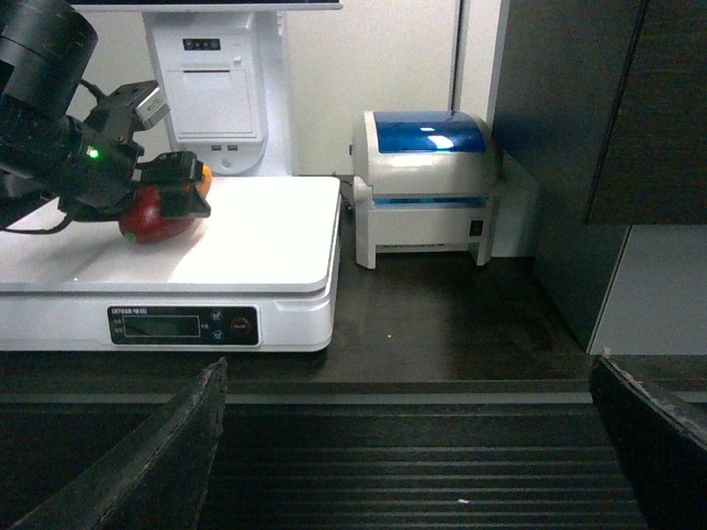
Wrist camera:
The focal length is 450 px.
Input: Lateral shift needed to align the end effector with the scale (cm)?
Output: 20.1 left
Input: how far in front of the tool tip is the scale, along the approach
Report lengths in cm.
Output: 23.3
